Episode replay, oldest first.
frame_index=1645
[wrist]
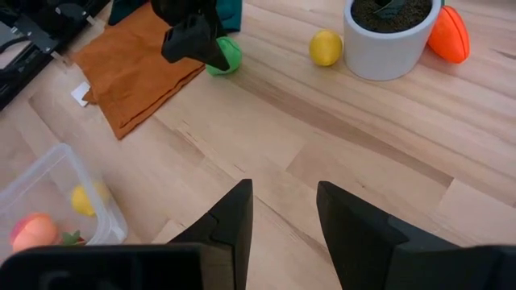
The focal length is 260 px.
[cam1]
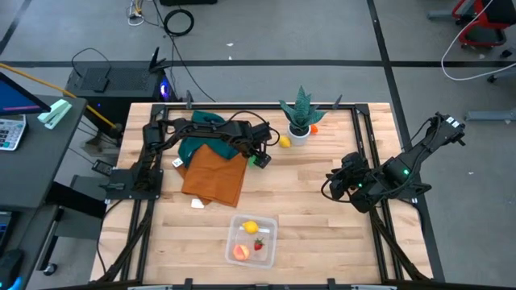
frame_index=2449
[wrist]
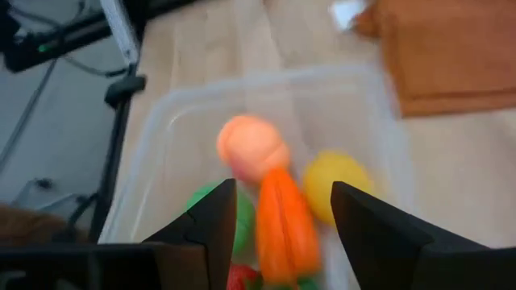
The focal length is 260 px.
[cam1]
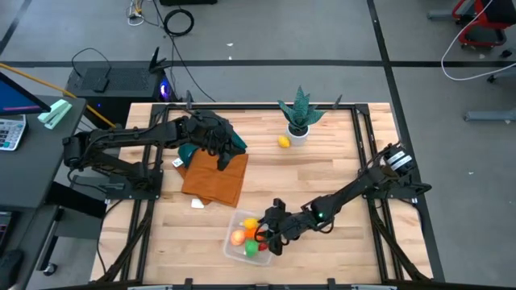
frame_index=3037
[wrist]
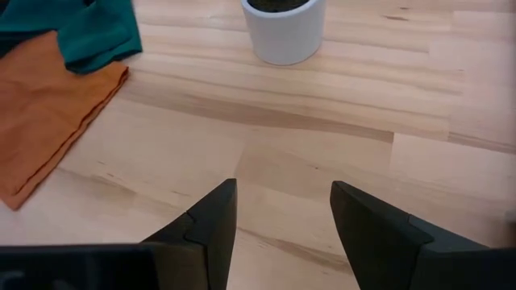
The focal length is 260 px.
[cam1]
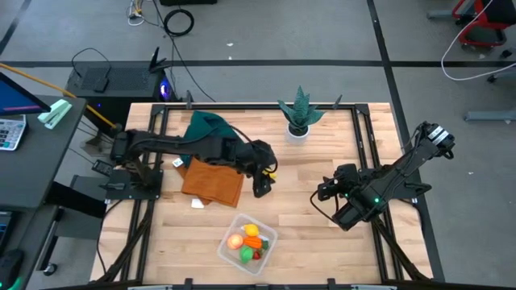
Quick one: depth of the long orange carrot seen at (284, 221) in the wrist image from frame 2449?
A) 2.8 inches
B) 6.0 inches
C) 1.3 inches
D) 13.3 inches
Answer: B)
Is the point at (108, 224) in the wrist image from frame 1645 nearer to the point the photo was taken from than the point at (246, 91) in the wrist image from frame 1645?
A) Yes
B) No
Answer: A)
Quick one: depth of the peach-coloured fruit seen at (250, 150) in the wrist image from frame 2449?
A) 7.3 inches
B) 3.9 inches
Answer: A)
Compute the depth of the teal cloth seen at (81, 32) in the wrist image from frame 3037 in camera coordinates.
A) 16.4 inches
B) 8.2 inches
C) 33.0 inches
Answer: A)
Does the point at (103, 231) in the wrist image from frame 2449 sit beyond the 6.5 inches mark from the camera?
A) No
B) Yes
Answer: B)
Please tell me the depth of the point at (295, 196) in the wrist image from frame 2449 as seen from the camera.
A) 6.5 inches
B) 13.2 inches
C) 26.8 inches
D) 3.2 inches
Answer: A)
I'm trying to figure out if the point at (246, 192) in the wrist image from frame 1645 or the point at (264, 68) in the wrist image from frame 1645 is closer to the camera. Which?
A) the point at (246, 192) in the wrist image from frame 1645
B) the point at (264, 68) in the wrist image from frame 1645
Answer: A)
